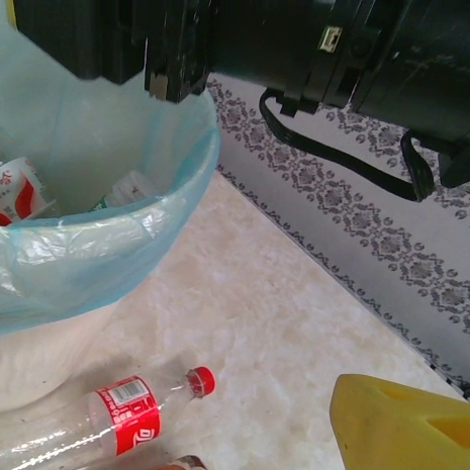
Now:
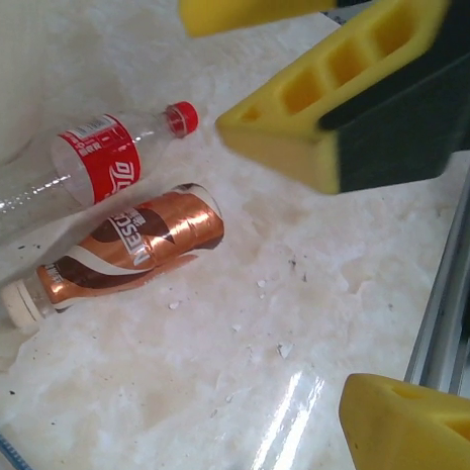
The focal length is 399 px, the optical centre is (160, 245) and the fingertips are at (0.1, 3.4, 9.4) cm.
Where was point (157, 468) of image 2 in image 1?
out of view
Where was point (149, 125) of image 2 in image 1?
[174, 383]
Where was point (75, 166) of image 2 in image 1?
[107, 427]
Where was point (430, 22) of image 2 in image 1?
out of view
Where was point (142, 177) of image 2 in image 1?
[159, 435]
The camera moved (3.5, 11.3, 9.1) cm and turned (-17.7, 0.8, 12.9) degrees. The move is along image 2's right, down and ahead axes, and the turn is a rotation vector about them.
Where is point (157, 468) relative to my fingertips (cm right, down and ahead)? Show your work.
Match in image 1: out of view, so can't triangulate
Depth by eye ≈ 26.6 cm
Right of the camera = (x - centre x) · depth / focal length = (157 - 160) · 26.6 / 399 = -0.2 cm
Down from the camera = (y - centre y) · depth / focal length = (468 - 245) · 26.6 / 399 = 14.9 cm
Offset = (right, down, depth) - fingertips = (-0.2, 14.9, 26.6) - (0.1, 3.4, 9.4) = (-0.3, 11.5, 17.2) cm
Between the fingers? no
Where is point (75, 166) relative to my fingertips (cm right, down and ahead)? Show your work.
Match in image 1: (107, 427)
Lens distortion: small
Without the rotation = (107, 427) rotated by (17.7, -0.8, -12.9) degrees = (131, 301)
Parallax in y = 301 - 166 = 135 px
Pixels from centre = 301 - 245 = 56 px
Depth = (focal length · move down - pixels from centre · move ahead) / parallax = (399 · 11.3 - 56 · 9.1) / 135 = (4508.7 - 509.6) / 135 = 3999.1 / 135 = 29.6 cm
Right of the camera = (x - centre x) · depth / focal length = (75 - 160) · 29.6 / 399 = -6.3 cm
Down from the camera = (y - centre y) · depth / focal length = (166 - 245) · 29.6 / 399 = -5.9 cm
Offset = (right, down, depth) - fingertips = (-6.3, -5.9, 29.6) - (0.1, 3.4, 9.4) = (-6.4, -9.3, 20.2) cm
Between the fingers? no
